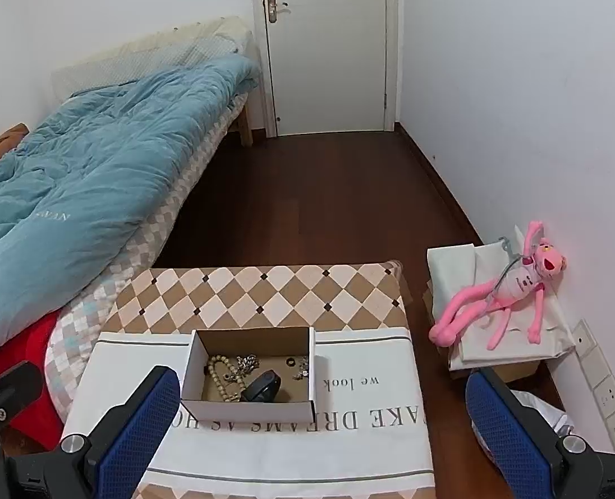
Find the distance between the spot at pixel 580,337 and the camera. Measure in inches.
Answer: Maybe 25.7 in.
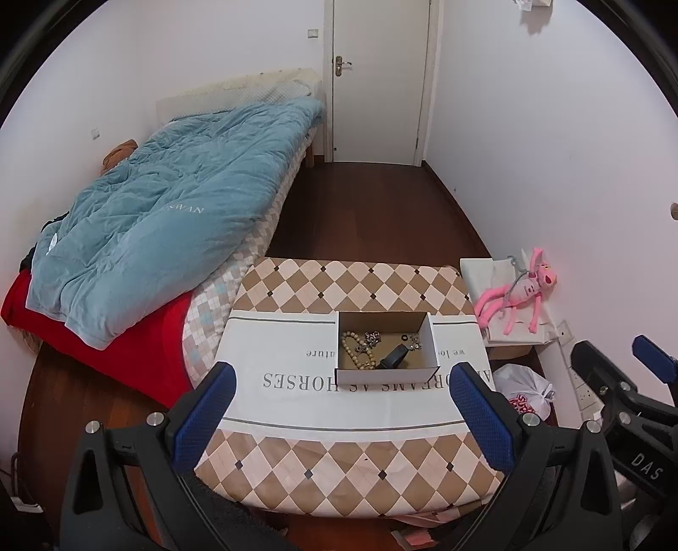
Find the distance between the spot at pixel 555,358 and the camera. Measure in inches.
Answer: Maybe 28.8 in.
